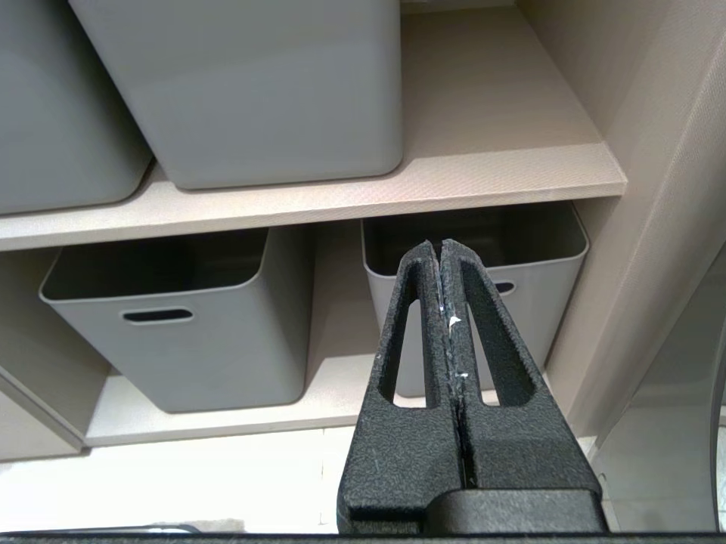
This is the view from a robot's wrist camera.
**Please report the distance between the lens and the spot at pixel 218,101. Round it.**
Looking through the camera, the spot at pixel 218,101 is about 41 cm away.

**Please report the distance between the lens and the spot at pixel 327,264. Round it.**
Looking through the camera, the spot at pixel 327,264 is about 96 cm away.

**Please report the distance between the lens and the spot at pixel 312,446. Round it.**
Looking through the camera, the spot at pixel 312,446 is about 77 cm away.

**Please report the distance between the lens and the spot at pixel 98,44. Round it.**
Looking through the camera, the spot at pixel 98,44 is about 38 cm away.

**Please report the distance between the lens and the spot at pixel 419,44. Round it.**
Looking through the camera, the spot at pixel 419,44 is about 67 cm away.

